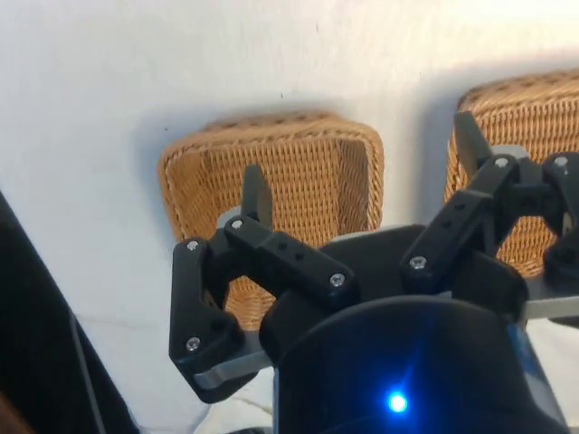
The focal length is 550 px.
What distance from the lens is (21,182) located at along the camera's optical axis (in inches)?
21.85

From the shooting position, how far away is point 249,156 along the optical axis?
0.534 metres

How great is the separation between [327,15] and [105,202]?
296 mm

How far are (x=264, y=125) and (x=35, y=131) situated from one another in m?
0.219

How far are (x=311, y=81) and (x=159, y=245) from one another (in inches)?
10.31

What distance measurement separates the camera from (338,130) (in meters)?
0.456

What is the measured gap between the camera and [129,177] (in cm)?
55.7

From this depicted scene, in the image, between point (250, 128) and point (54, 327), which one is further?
point (54, 327)

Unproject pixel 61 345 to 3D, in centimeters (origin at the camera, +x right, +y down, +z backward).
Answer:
(-33.3, 17.3, -80.5)

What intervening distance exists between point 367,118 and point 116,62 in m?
0.231

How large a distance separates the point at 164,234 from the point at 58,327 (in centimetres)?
27.6

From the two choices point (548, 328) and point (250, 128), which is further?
point (548, 328)

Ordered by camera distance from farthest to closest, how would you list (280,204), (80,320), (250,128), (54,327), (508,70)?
(54,327), (80,320), (280,204), (508,70), (250,128)

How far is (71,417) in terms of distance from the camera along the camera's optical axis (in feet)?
3.052

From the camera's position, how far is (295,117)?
0.498 meters

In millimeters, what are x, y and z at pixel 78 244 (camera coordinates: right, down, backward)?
(-238, 20, -619)

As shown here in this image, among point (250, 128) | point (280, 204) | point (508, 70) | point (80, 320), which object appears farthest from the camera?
point (80, 320)

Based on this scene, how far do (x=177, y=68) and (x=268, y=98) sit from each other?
83mm

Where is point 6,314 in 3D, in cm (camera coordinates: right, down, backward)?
(-37.9, 11.7, -74.1)

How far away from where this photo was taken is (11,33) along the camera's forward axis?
45.1cm

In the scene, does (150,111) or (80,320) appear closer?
(150,111)

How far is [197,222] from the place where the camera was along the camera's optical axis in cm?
54.9

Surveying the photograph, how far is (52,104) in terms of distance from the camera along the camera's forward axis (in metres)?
0.497
